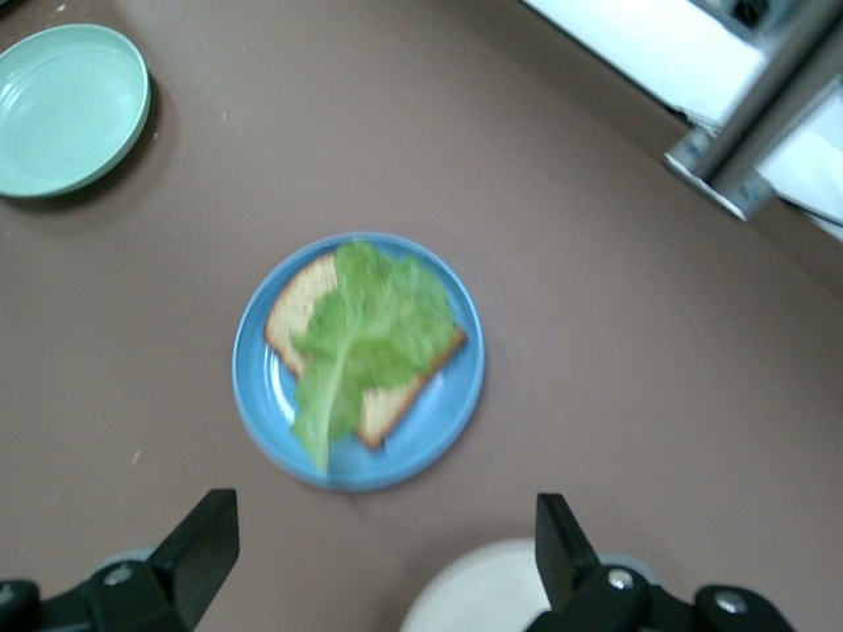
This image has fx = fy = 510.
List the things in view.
Plates, bread, lettuce, gripper jaws, metal post, round white object

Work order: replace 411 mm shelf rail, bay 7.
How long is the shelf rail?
The shelf rail is 411 mm long.

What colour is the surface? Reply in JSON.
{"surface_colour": "brown"}

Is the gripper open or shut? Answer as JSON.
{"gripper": "open"}

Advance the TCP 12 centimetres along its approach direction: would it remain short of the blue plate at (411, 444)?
yes

